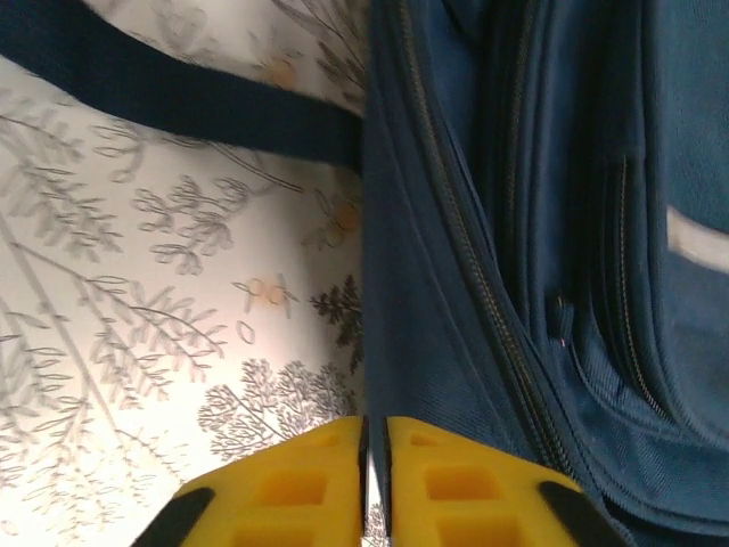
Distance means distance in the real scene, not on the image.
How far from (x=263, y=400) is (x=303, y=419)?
2.1 cm

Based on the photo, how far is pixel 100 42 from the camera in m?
0.124

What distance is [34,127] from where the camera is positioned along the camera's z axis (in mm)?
118

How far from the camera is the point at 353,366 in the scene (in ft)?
0.626

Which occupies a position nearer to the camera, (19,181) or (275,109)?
(19,181)

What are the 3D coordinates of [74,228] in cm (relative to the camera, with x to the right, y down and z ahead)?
(-8.4, -1.3, 12.5)

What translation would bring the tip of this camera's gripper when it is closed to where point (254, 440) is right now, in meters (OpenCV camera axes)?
(-0.045, 0.028, 0.072)

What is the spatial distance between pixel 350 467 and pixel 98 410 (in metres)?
0.100

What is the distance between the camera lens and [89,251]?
0.421 ft

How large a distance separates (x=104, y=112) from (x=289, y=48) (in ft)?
0.221

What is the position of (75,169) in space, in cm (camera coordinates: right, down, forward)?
(-8.3, -3.0, 12.4)

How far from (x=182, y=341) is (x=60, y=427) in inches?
1.60

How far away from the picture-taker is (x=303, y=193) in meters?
0.169

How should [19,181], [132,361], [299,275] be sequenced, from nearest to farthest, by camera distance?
[19,181] < [132,361] < [299,275]

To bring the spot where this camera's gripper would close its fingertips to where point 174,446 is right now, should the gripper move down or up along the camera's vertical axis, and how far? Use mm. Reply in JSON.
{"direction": "down", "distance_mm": 24}

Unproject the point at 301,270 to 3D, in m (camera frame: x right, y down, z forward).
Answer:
(-0.026, -0.001, 0.171)

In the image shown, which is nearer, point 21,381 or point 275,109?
point 21,381

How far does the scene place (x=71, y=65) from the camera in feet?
0.396

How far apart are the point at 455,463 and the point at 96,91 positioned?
134 mm

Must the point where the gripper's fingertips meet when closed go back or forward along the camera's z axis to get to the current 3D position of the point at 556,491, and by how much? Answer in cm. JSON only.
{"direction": "back", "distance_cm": 3.1}

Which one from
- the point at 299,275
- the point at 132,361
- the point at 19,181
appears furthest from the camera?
the point at 299,275

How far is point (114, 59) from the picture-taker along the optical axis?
0.126 meters

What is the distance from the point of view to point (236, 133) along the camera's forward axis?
150mm

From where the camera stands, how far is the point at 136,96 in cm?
13.1

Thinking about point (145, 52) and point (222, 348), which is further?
point (222, 348)

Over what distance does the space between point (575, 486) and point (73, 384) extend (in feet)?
0.438

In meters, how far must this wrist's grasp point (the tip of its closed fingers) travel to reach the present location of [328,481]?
0.026
